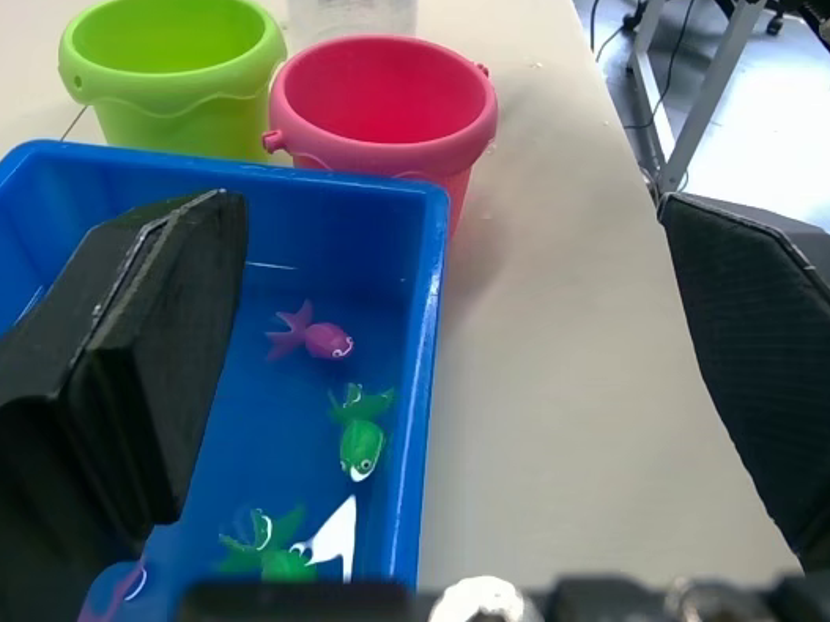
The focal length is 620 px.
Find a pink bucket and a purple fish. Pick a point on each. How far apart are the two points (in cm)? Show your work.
Pink bucket: at (385, 106), depth ≈ 35.3 cm
Purple fish: at (326, 339), depth ≈ 28.0 cm
Offset across the image ≈ 12.3 cm
Depth offset = 35.3 - 28.0 = 7.3 cm
Straight-line distance = √(offset across the image² + depth offset²) = √(12.3² + 7.3²) = 14.3 cm
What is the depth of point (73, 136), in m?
0.405
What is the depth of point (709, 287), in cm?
8.6
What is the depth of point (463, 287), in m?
0.336
